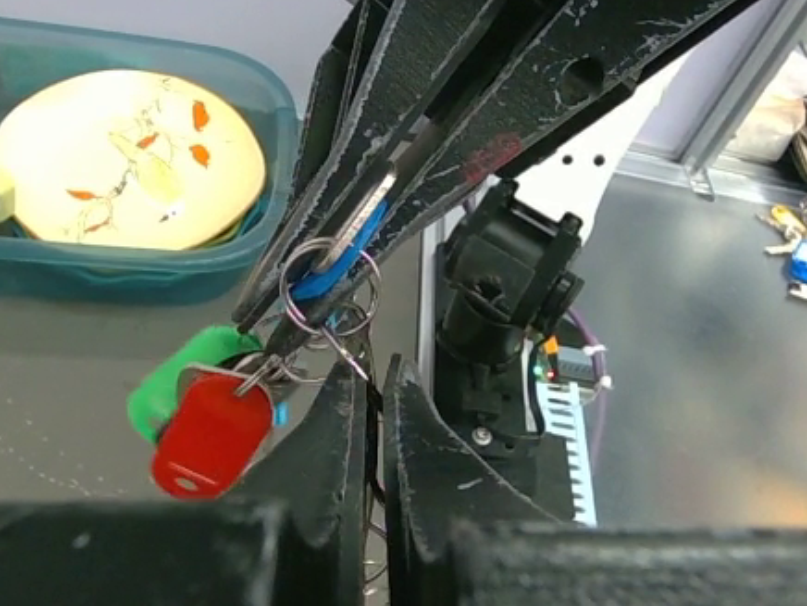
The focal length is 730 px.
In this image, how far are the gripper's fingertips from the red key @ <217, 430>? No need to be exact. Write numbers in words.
three centimetres
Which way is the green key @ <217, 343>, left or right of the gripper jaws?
left
